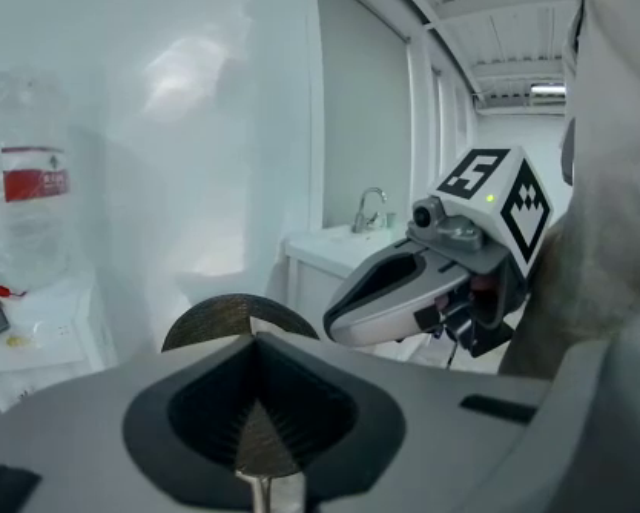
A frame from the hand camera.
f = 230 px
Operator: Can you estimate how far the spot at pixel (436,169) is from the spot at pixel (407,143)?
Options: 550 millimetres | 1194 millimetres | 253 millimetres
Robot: 550 millimetres
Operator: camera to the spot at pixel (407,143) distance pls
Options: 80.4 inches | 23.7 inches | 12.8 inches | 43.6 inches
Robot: 80.4 inches
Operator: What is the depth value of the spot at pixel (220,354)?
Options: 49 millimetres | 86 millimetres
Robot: 86 millimetres
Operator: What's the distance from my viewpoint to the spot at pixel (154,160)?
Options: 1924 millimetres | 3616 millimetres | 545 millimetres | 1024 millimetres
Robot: 545 millimetres
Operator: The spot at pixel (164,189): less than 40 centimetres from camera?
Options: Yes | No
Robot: No
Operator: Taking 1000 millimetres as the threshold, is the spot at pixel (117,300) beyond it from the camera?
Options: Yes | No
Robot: No
